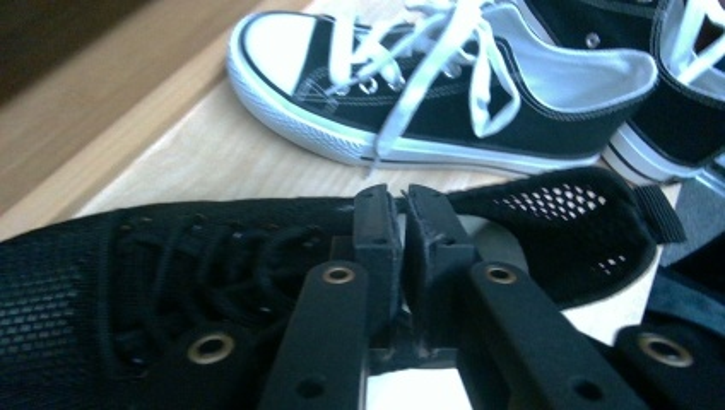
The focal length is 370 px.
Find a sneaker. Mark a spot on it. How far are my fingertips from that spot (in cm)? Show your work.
Where the fingertips would meet: pixel (394, 230), depth ≈ 11.4 cm
Sneaker: pixel (443, 91), depth ≈ 20.9 cm
Ahead = object depth - fingertip depth = 20.9 - 11.4 = 9.5 cm
Right of the fingertips ≈ 3.6 cm
Down from the fingertips ≈ -7.2 cm
Distance = sqrt(ahead^2 + right^2 + down^2) = sqrt(9.5^2 + 3.6^2 + (-7.2)^2) = 12.5 cm
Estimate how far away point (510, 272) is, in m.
0.075
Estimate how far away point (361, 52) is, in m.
0.214
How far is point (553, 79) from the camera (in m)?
0.243
